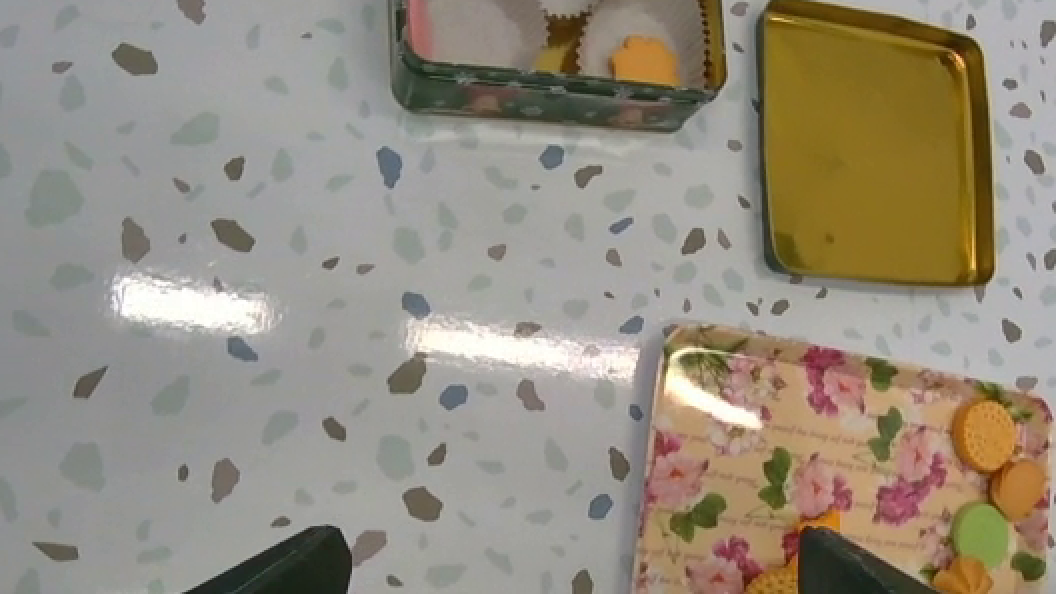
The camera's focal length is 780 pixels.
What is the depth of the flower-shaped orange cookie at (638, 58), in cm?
45.1
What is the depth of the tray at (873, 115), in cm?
51.6
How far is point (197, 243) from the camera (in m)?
0.37
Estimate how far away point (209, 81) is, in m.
0.38
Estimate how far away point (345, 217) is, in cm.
39.5
